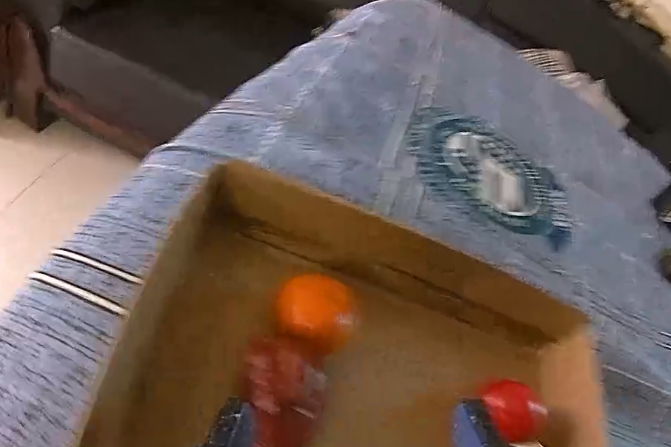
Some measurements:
### If a cloth were dragged sideways across the view toward the left, which would be the final one it met, the orange @ column 317, row 309 or the tomato @ column 518, row 417?
the orange

### Reading the image from right to left, which do you come to first, the orange @ column 317, row 309 or the tomato @ column 518, row 417?
the tomato

